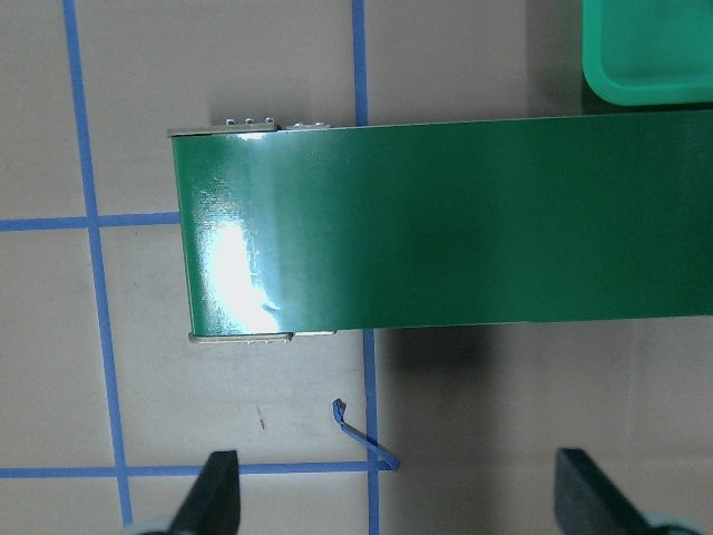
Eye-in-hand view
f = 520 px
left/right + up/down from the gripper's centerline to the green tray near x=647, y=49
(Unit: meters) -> Right 0.226 m, up 0.210 m.
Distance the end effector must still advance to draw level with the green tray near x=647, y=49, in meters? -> Roughly 0.285 m.
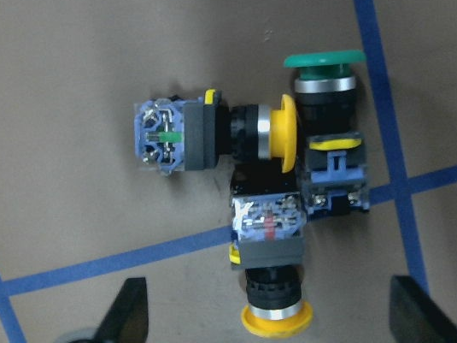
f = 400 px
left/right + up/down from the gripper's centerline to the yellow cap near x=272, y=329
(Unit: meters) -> Right 0.005 m, down 0.044 m.
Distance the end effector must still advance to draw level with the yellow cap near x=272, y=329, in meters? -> Roughly 0.038 m.
